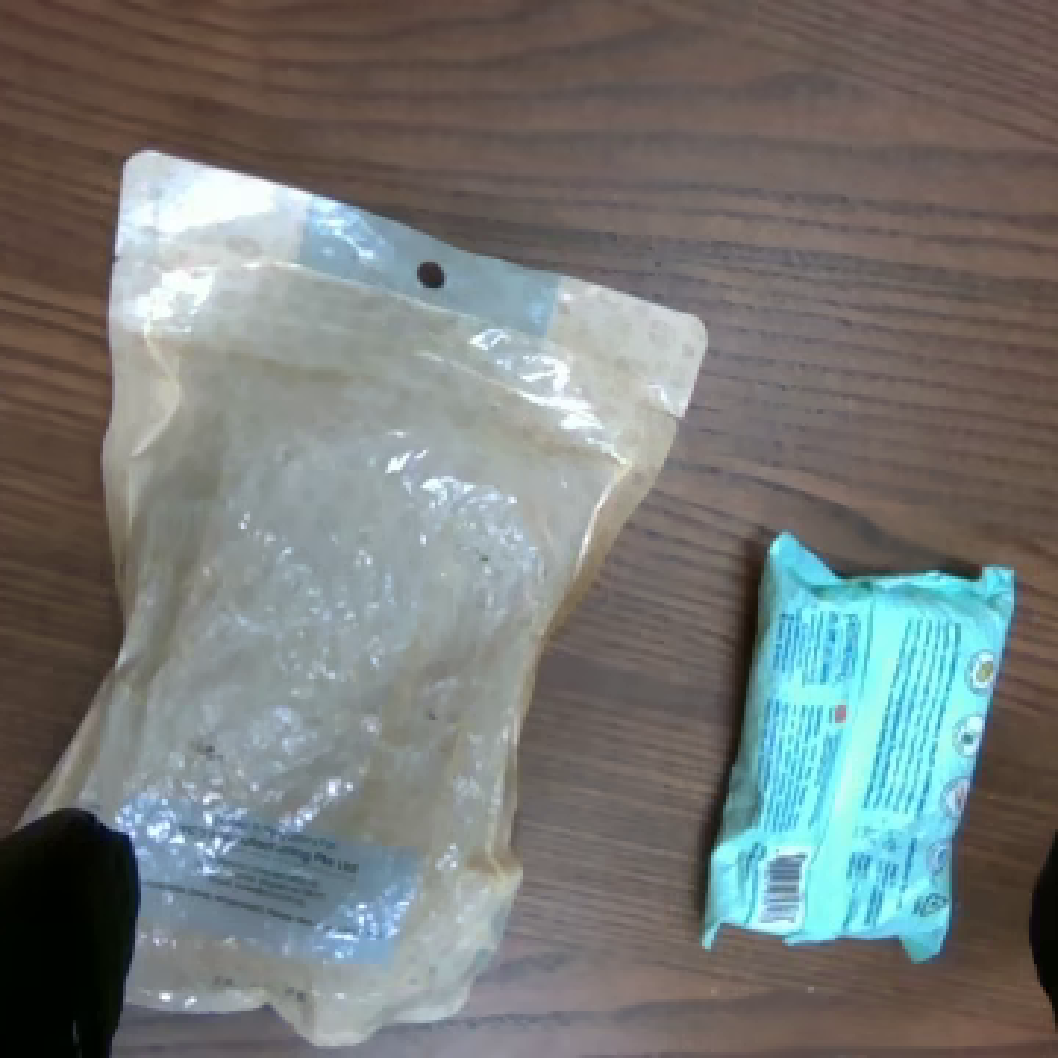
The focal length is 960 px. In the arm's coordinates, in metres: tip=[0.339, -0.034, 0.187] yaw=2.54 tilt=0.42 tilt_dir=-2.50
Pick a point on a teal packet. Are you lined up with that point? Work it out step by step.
Teal packet: at (880, 645)
Spot straight below the gripper: (482, 624)
Offset right in the image: about 0.115 m
Offset up in the image: about -0.008 m
Image right, in the arm's axes = (cos(yaw), sin(yaw)) = (cos(2.54), sin(2.54)) = (-0.824, 0.566)
Image up, in the arm's axes = (-sin(yaw), cos(yaw)) = (-0.566, -0.824)
Move = offset right * image right + offset up * image up = 0.115 * (-0.824, 0.566) + (-0.008) * (-0.566, -0.824) = (-0.090, 0.072) m
New position = tip + move = (0.339, -0.034) + (-0.090, 0.072) = (0.249, 0.038) m
Distance to move = sqrt((-0.090)^2 + 0.072^2) = 0.115 m
Lined up (within 0.02 m)? 0.115 >= 0.02, so no
